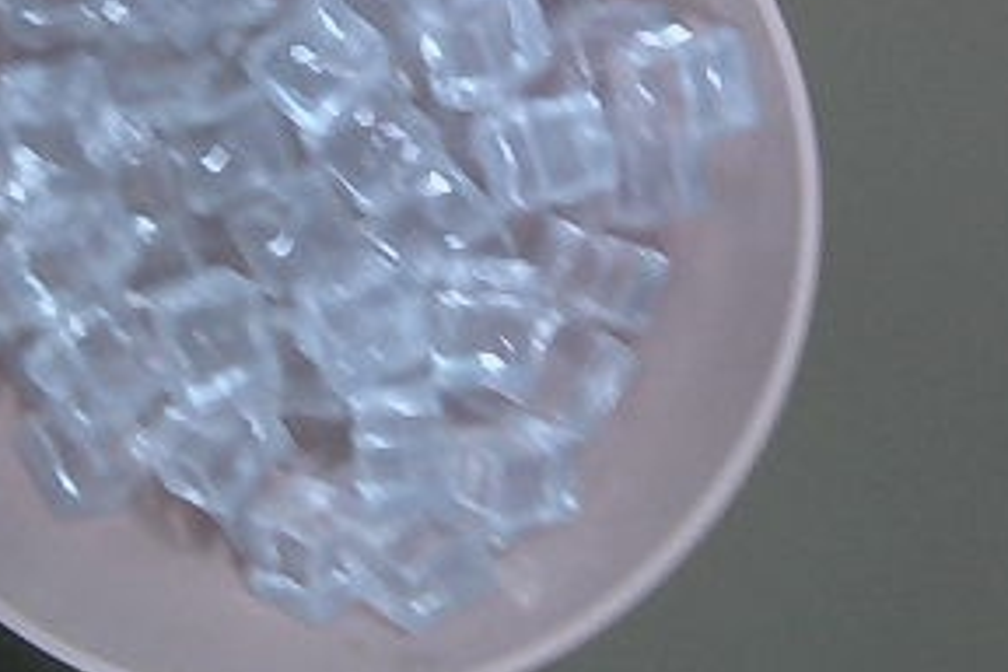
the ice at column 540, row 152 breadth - 31 millimetres.
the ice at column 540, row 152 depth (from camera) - 356 millimetres.
